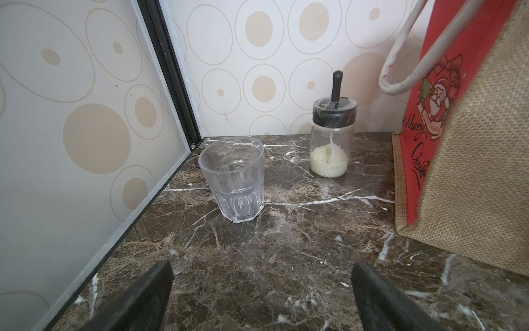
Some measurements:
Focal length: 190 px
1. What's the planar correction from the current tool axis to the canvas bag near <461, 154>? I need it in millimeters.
right by 167 millimeters and up by 26 millimeters
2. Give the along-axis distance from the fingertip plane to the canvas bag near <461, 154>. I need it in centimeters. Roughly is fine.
8 centimeters
